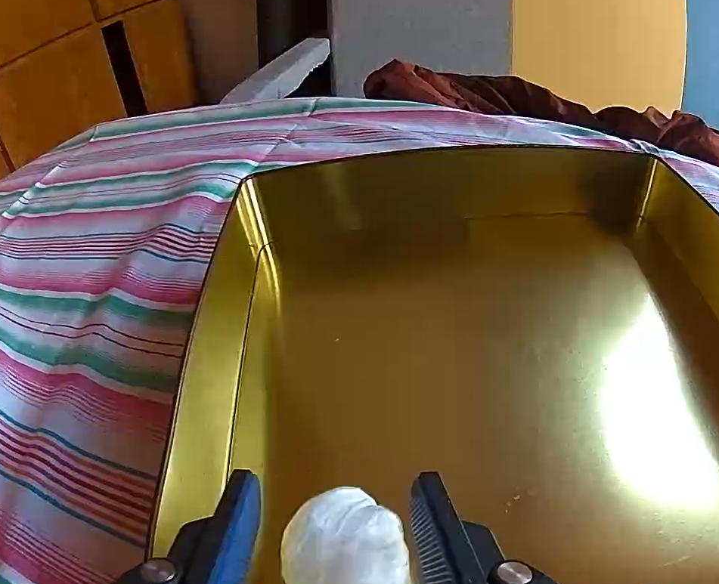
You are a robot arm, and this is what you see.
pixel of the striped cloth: 19,316
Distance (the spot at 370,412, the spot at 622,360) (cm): 12.9
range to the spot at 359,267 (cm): 26.9
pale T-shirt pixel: Pale T-shirt not found.
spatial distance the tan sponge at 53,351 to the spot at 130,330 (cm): Tan sponge not found.
